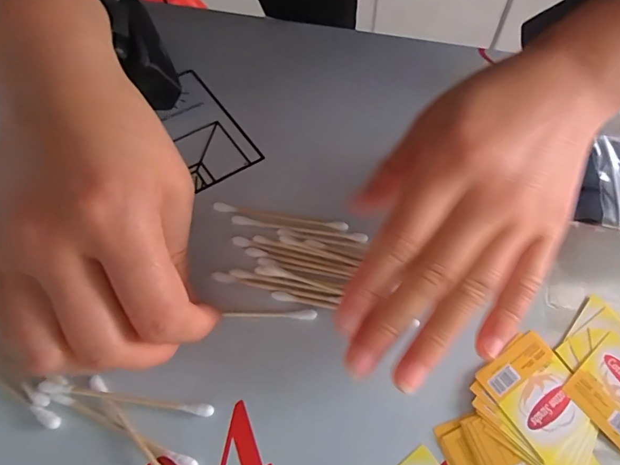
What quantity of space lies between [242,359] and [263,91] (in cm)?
19.1

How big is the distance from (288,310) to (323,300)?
1.8 centimetres

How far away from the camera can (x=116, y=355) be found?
157mm

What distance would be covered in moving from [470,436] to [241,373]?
10.4 centimetres

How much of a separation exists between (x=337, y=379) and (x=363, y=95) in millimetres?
209

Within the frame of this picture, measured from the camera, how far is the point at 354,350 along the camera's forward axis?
6.66 inches

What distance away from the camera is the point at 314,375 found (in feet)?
0.63

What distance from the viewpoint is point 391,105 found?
306mm

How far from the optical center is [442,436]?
0.18 metres

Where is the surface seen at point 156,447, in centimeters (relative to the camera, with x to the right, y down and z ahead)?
(-6.1, 8.8, 17.8)

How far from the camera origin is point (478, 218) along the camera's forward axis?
6.41 inches

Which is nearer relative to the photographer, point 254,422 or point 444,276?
point 444,276

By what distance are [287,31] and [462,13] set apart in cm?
84.0

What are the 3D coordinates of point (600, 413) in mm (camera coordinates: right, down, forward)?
(131, 81, 176)

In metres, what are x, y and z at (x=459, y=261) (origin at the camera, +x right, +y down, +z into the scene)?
(0.060, 0.011, 0.162)

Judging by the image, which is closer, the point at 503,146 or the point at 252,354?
the point at 503,146

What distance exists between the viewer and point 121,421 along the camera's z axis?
0.600ft

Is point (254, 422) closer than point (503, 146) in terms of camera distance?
No

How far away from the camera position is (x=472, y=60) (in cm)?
28.9

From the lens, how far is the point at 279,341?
199mm

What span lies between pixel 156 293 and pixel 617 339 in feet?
0.69
